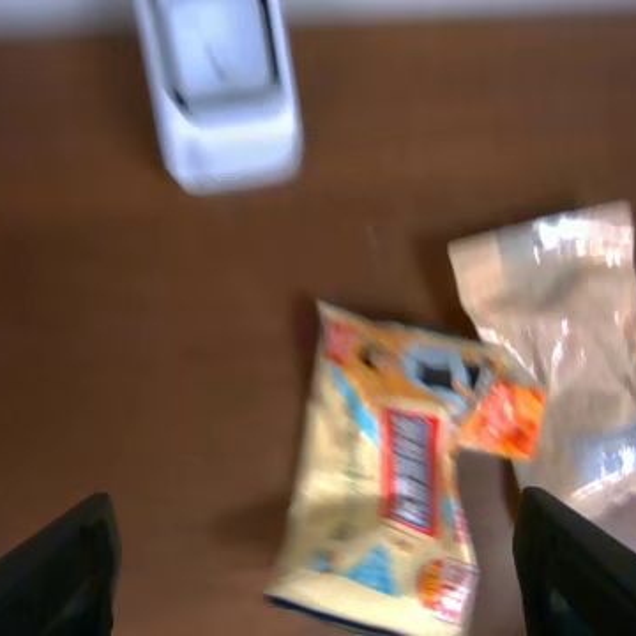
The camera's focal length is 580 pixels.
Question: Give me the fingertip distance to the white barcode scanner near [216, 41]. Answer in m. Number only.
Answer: 0.357

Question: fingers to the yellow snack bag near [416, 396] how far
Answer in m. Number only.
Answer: 0.288

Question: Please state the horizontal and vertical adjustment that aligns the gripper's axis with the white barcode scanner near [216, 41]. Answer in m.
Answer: 0.069 to the left, 0.071 up

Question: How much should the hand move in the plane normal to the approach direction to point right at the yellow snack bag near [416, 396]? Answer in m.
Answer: 0.062 to the right, 0.139 down

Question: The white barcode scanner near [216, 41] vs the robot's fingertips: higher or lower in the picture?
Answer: higher

